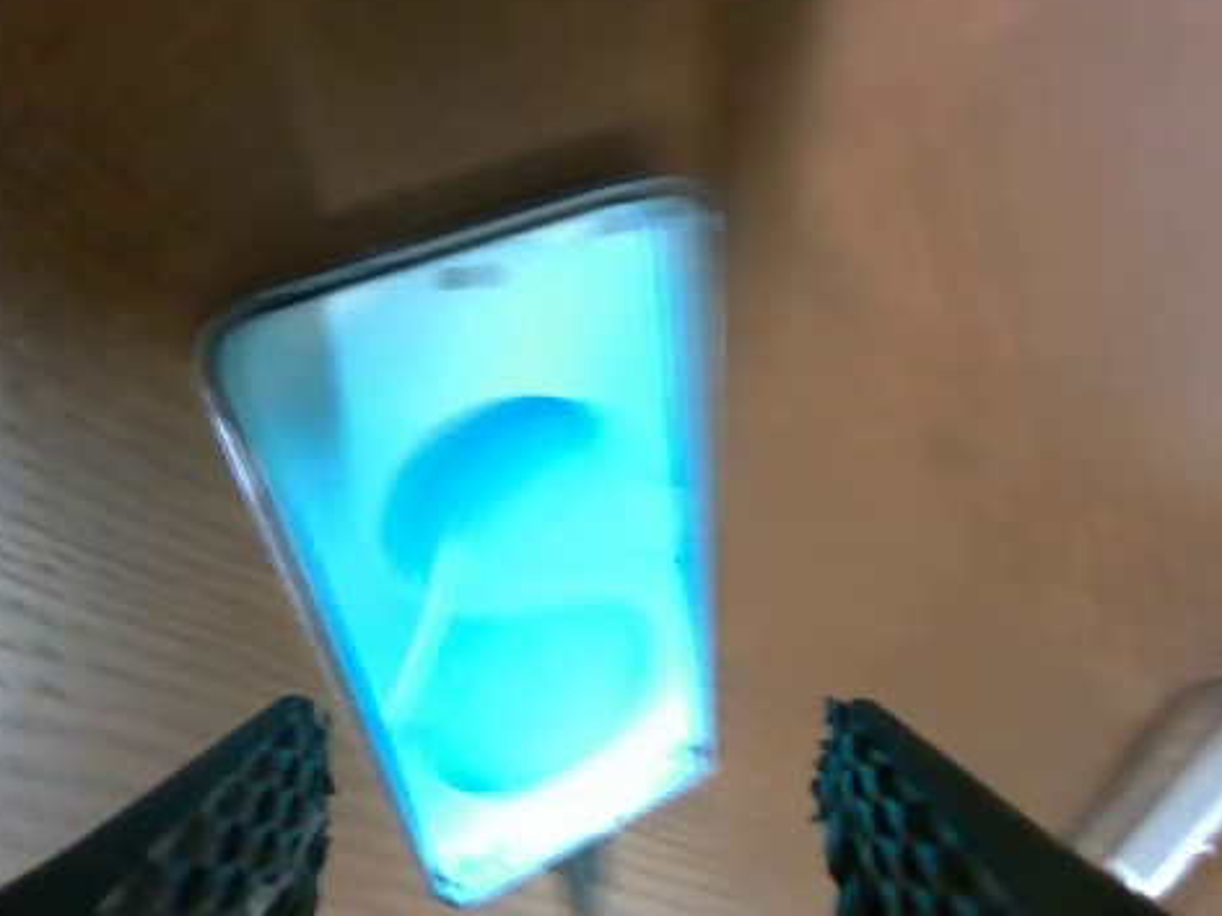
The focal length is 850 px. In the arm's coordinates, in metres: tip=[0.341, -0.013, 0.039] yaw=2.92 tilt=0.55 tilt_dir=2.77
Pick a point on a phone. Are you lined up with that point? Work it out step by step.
Phone: at (463, 385)
Spot straight below the gripper: (415, 547)
Offset right in the image ≈ 0.009 m
Offset up in the image ≈ 0.026 m
Image right, in the arm's axes = (cos(yaw), sin(yaw)) = (cos(2.92), sin(2.92)) = (-0.976, 0.220)
Image up, in the arm's axes = (-sin(yaw), cos(yaw)) = (-0.220, -0.976)
Move = offset right · image right + offset up · image up = 0.009 · (-0.976, 0.220) + 0.026 · (-0.220, -0.976) = (-0.015, -0.023) m
Goal = tip + move = (0.341, -0.013) + (-0.015, -0.023) = (0.326, -0.036) m
Distance to move = √((-0.015)² + (-0.023)²) = 0.027 m
Lined up (within 0.02 m)? 0.027 ≥ 0.02, so no
